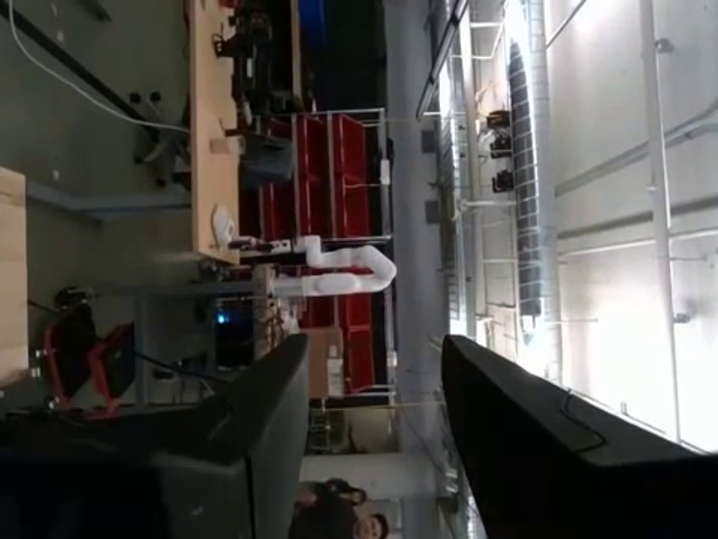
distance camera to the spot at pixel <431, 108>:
523cm
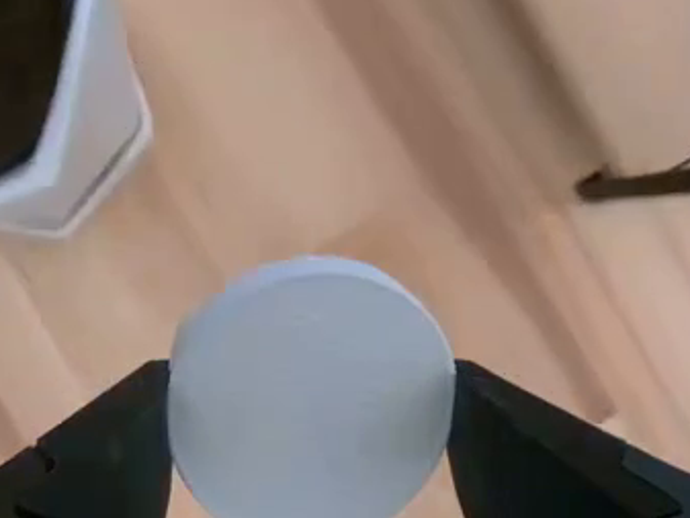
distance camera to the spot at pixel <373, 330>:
10cm
